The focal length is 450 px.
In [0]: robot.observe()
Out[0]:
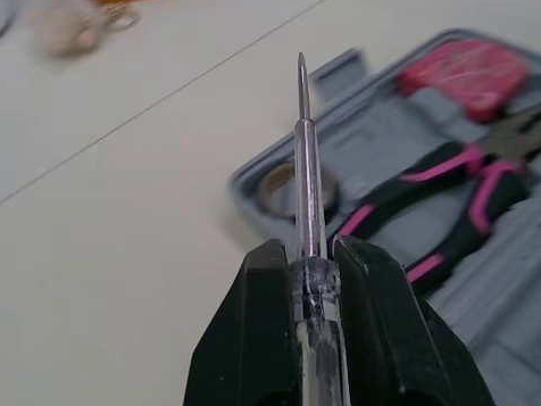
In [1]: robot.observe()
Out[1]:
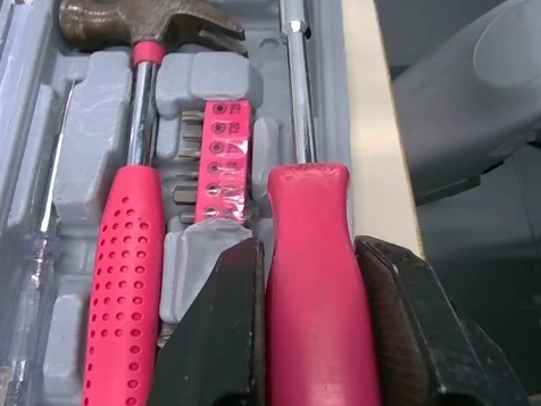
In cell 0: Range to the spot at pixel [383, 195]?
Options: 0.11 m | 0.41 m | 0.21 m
0.21 m
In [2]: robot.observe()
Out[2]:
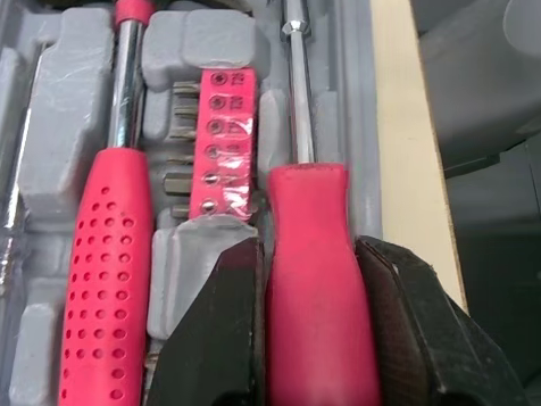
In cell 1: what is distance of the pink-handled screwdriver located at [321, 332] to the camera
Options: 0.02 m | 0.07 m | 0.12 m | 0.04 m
0.07 m
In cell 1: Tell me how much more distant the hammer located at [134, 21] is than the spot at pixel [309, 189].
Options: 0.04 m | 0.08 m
0.08 m
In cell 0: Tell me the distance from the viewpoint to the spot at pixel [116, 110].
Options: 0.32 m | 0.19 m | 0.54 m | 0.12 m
0.32 m
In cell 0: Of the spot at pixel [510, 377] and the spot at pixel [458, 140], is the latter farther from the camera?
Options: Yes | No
Yes
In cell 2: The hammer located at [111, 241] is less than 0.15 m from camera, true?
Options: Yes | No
Yes
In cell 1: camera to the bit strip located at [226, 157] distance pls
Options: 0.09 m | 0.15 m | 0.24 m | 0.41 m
0.15 m
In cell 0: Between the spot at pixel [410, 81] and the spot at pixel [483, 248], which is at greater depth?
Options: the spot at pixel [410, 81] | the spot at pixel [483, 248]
the spot at pixel [410, 81]
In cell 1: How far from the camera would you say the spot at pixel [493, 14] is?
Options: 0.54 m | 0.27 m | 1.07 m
0.27 m
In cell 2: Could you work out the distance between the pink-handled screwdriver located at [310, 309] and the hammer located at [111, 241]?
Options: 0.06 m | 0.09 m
0.06 m
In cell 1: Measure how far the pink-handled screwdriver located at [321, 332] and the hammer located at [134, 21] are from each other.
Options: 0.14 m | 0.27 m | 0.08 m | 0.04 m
0.14 m
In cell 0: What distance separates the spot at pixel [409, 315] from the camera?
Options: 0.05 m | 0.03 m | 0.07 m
0.07 m
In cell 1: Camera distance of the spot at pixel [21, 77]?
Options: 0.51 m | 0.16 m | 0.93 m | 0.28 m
0.16 m
